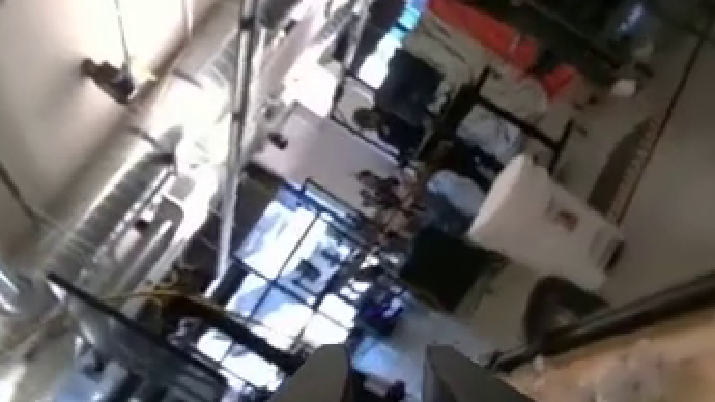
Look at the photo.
closer one (the spot at pixel 649,183, the spot at pixel 38,303)	spot at pixel 649,183
depth to the spot at pixel 610,268 (meters)	3.0
the spot at pixel 96,27 / the spot at pixel 701,73 distance (meters)	3.3
sensor-to-spot at pixel 81,164 distance (meters)	4.7
the spot at pixel 96,27/the spot at pixel 380,199 closer to camera	spot at pixel 96,27
distance camera to the spot at pixel 701,73 (meters)	3.5
